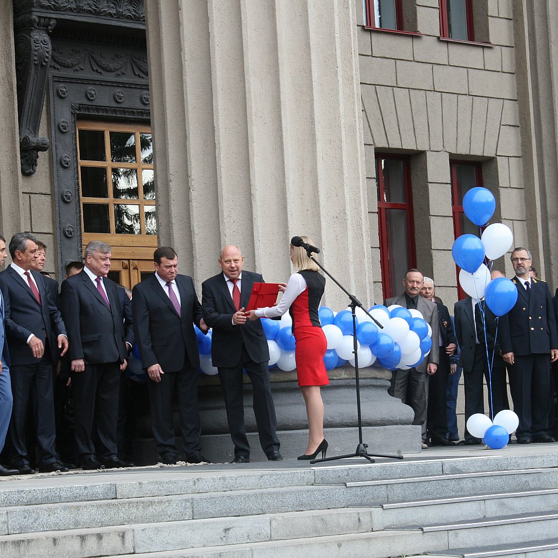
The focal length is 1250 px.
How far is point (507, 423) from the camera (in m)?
12.422
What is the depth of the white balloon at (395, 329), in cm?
1223.4
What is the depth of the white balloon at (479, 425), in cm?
1250.0
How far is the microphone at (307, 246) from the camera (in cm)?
1068.0
